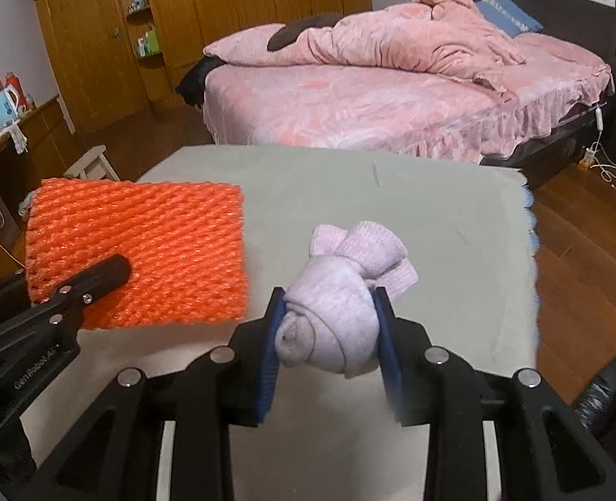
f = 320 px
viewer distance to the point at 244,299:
16.5 cm.
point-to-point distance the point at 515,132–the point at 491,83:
17.4 cm.
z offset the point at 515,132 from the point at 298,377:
54.3 cm.
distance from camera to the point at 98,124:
280.1 cm.
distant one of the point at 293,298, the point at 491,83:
The point at 491,83.
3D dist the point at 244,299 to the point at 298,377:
8.9 cm.
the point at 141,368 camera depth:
23.6 cm.
